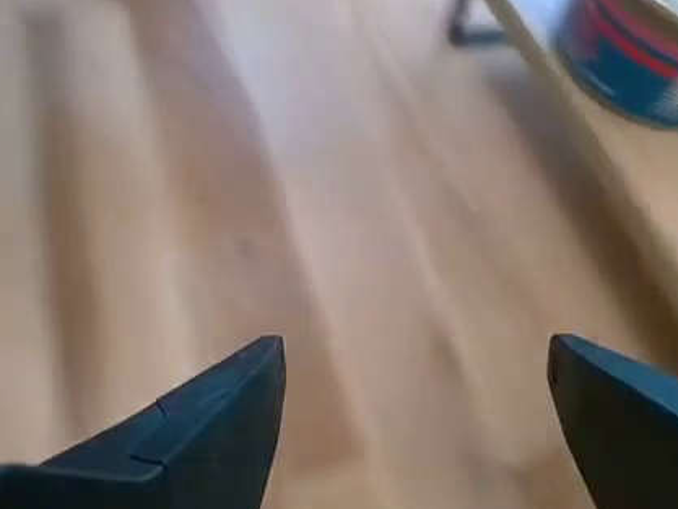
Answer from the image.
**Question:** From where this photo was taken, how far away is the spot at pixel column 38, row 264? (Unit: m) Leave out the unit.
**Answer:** 0.191

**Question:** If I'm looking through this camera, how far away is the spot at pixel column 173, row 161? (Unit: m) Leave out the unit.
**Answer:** 0.219

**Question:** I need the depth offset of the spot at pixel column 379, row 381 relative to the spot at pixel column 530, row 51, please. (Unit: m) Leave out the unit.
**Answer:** -0.036

